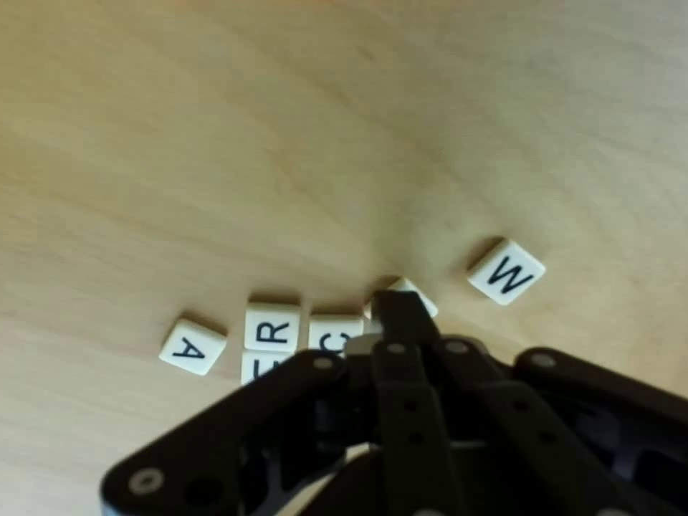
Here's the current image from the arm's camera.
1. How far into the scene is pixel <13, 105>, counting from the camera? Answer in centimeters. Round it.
14 cm
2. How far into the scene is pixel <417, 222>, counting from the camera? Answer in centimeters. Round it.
17 cm
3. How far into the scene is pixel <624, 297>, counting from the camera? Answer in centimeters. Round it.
19 cm
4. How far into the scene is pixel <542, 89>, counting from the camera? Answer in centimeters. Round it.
15 cm
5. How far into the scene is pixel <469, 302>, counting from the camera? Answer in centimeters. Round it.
19 cm
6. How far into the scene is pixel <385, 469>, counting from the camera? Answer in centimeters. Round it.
8 cm
